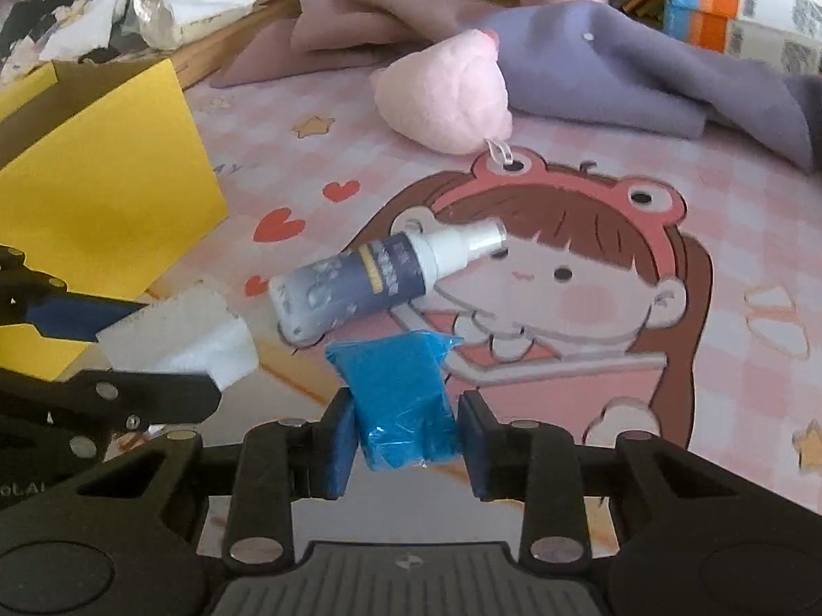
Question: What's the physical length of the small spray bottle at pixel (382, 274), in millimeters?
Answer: about 119 millimeters

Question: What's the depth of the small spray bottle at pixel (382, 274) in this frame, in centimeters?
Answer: about 23.4 centimeters

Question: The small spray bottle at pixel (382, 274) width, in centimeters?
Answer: about 3.2 centimeters

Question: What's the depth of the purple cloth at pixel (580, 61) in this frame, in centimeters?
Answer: about 32.6 centimeters

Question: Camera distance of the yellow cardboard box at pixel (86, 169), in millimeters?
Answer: about 230 millimeters

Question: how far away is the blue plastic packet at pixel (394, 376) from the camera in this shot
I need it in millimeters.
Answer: about 135 millimeters

